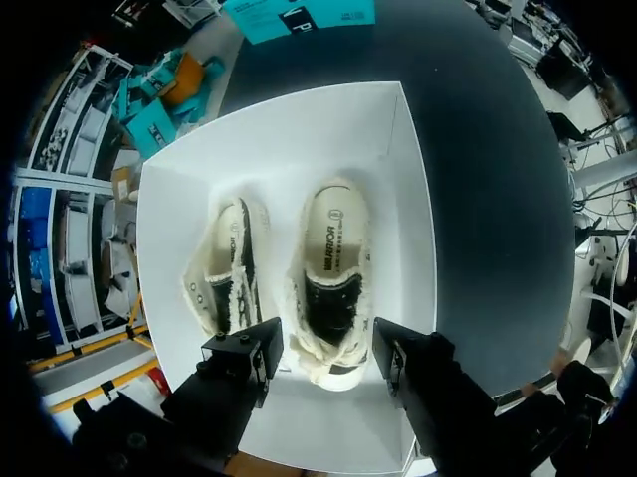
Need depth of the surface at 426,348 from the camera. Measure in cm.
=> Somewhere near 7.7 cm.
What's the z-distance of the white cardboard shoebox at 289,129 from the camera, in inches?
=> Roughly 7.3 in from the viewpoint.
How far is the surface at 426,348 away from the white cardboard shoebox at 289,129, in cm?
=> Estimated: 21.0 cm.
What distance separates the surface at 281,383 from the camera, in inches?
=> It's 11.2 in away.
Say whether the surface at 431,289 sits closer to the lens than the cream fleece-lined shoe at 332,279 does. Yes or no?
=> yes
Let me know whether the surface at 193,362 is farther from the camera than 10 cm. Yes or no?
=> yes
